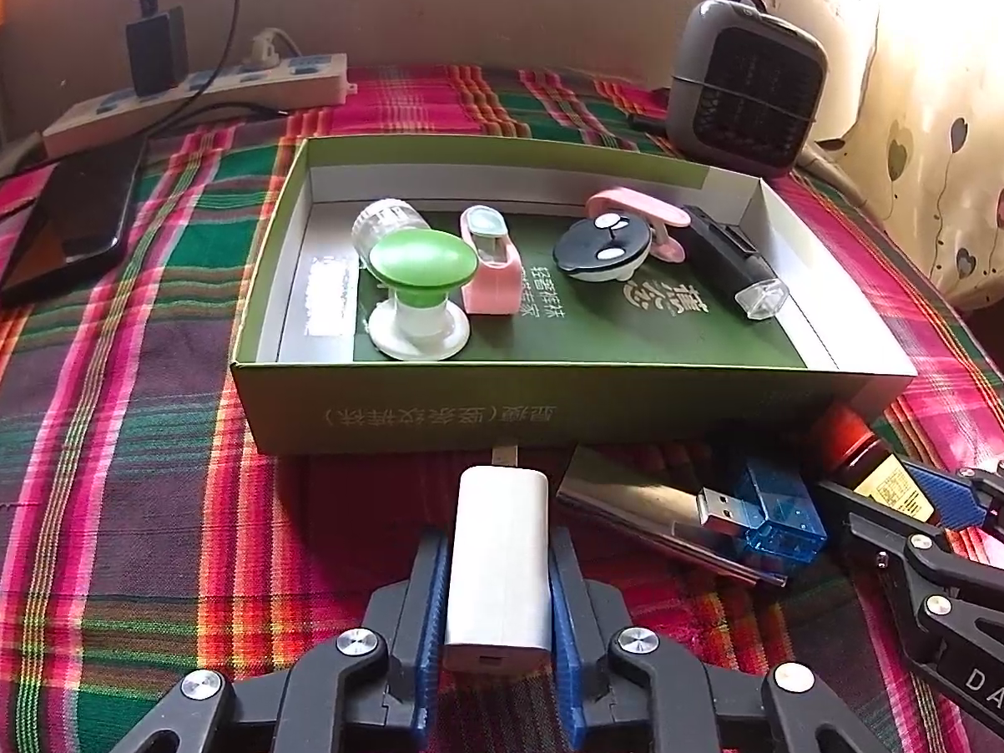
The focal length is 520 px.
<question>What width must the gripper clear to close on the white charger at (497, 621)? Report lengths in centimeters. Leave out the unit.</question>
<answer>1.9</answer>
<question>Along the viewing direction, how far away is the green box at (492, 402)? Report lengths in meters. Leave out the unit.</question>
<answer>0.129</answer>
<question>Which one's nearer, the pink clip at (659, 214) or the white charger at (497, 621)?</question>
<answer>white charger</answer>
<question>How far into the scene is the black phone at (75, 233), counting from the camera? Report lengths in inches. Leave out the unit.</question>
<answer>7.1</answer>
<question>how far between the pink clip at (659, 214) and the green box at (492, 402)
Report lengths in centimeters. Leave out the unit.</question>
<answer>13.6</answer>
